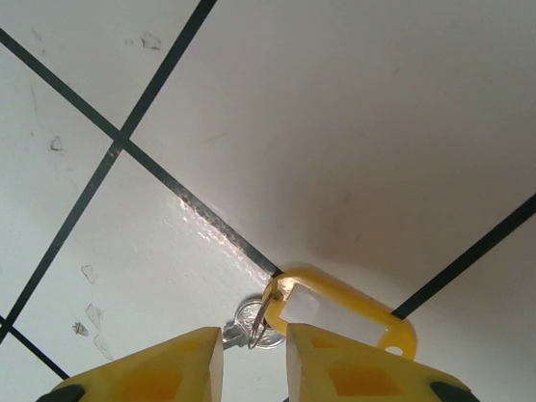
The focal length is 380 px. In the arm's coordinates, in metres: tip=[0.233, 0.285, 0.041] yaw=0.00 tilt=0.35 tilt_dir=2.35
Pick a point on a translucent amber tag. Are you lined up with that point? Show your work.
Translucent amber tag: pixel (342, 314)
Where the gripper would land: (276, 293)
Gap right in the image ≈ 0.021 m
Gap up in the image ≈ -0.005 m
Image right, in the arm's axes = (cos(yaw), sin(yaw)) = (cos(0.00), sin(0.00)) = (1.000, 0.000)
Image up, in the arm's axes = (-sin(yaw), cos(yaw)) = (0.000, 1.000)
Move = gap right · image right + gap up · image up = 0.021 · (1.000, 0.000) + (-0.005) · (0.000, 1.000) = (0.021, -0.005) m
New position = tip + move = (0.233, 0.285) + (0.021, -0.005) = (0.254, 0.280) m
Distance to move = √(0.021² + (-0.005)²) = 0.022 m
Lined up (within 0.02 m)? 0.022 ≥ 0.02, so no
